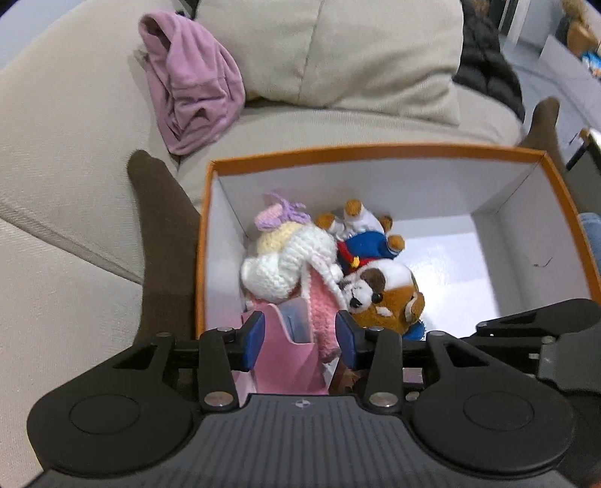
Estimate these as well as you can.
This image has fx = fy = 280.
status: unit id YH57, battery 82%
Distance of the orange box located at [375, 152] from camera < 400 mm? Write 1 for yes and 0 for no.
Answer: 1
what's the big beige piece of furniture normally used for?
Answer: sitting and lounging on
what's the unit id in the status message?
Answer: the unit id is YH57.
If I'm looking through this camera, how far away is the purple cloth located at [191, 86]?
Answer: around 275 mm
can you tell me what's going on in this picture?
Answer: a black gripper with blue fingertips is reaching into an orange-rimmed white box holding soft toys and a pink item, with a beige sofa behind it.
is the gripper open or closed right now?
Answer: the gripper is open, with a gap between its two blue-tipped fingers.
